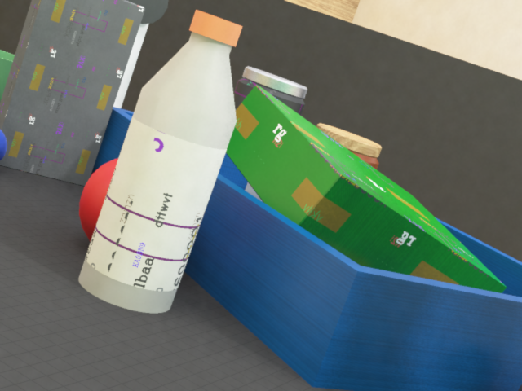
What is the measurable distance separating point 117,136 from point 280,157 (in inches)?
7.78

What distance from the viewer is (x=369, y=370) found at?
54.4 centimetres

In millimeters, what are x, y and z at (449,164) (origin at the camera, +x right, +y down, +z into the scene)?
(286, -46, 1347)

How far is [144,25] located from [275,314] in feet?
1.819

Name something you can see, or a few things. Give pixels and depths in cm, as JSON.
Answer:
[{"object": "box", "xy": [344, 197], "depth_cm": 62.2}]

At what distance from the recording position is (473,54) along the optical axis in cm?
428.0

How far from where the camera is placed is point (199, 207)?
54.6 cm

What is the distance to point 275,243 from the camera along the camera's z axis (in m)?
0.579

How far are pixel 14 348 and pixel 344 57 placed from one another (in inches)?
41.87

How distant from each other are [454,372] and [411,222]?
123 millimetres

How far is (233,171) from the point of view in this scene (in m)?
0.914

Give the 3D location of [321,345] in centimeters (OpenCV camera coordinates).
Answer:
(3.6, 8.9, 52.4)

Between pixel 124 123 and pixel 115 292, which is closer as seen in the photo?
pixel 115 292

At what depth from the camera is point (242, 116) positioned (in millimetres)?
724

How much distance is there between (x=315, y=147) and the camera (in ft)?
2.111

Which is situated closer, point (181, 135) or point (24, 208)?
point (181, 135)

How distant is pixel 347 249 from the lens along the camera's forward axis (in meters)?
0.649

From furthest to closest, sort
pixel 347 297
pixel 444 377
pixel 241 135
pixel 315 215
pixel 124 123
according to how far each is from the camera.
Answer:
pixel 124 123, pixel 241 135, pixel 315 215, pixel 444 377, pixel 347 297
